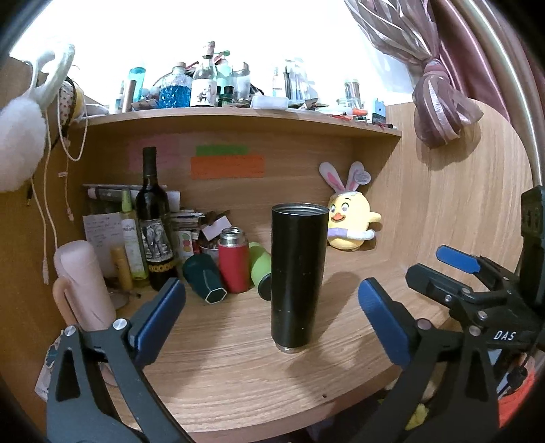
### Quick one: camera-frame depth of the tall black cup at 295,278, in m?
Approx. 0.211 m.

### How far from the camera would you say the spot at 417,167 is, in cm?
Approx. 45.4 cm.

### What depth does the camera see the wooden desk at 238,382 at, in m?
Approx. 0.213 m.

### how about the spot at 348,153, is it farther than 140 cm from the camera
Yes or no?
No.

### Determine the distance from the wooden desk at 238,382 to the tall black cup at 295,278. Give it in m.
Approx. 0.167 m.

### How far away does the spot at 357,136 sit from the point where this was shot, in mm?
Approx. 593 mm.

